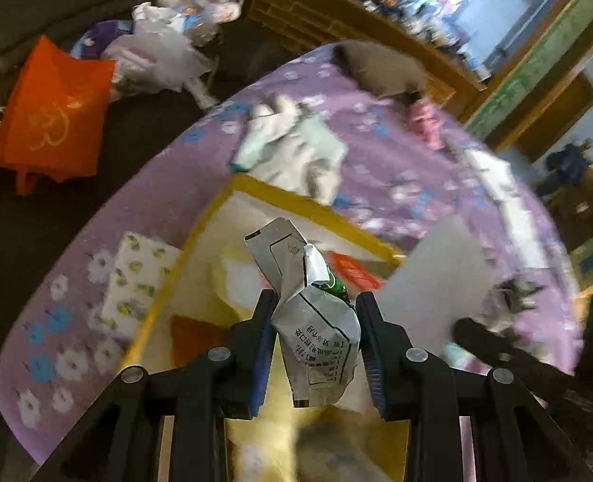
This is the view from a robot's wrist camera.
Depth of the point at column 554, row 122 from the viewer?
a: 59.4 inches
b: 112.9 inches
b
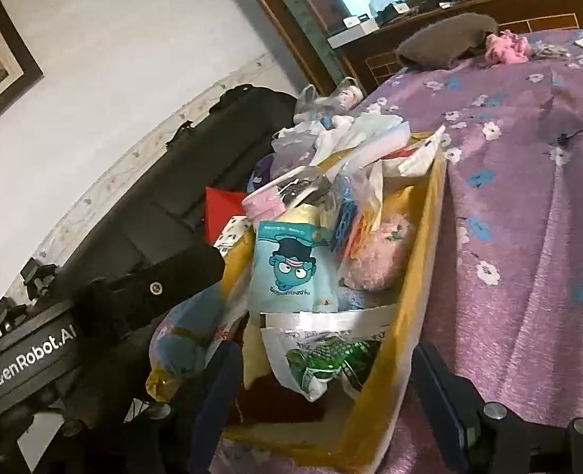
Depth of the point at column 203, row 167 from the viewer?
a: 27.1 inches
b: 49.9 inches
b
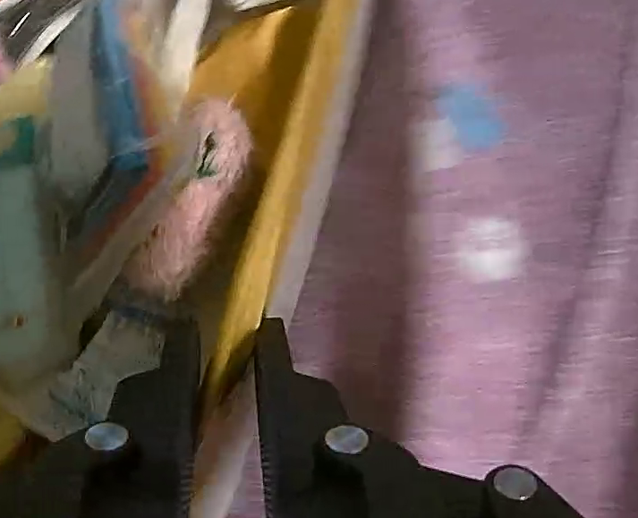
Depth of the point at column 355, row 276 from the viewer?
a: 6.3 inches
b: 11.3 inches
a
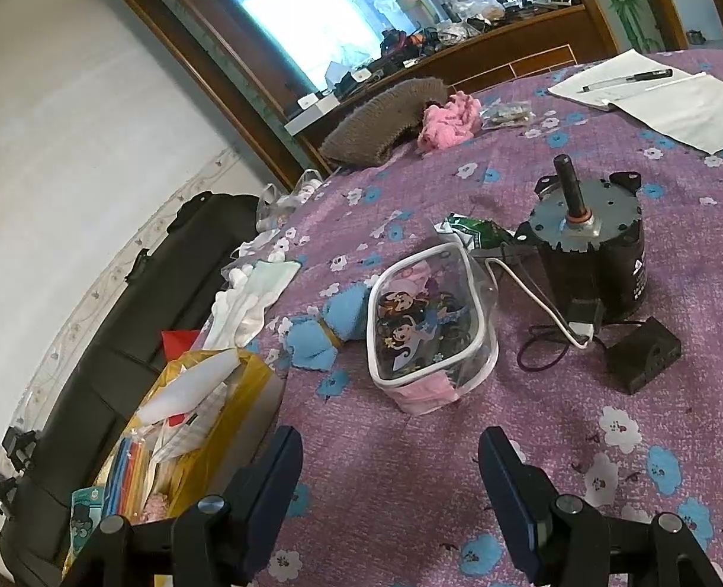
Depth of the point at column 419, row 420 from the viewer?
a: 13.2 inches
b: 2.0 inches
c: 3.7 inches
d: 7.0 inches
d
